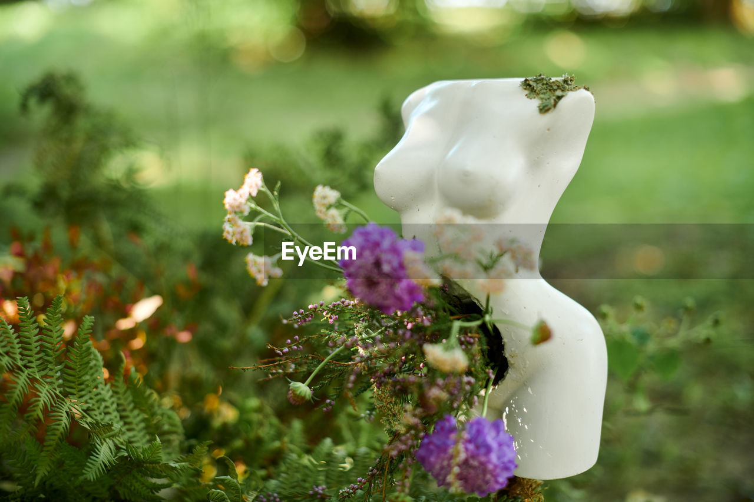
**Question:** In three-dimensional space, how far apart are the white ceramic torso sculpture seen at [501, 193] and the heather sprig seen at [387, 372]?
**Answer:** 10.8 cm

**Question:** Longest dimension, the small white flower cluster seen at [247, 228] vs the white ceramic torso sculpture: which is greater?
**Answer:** the white ceramic torso sculpture

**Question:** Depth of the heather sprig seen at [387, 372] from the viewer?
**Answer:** 39.4 cm

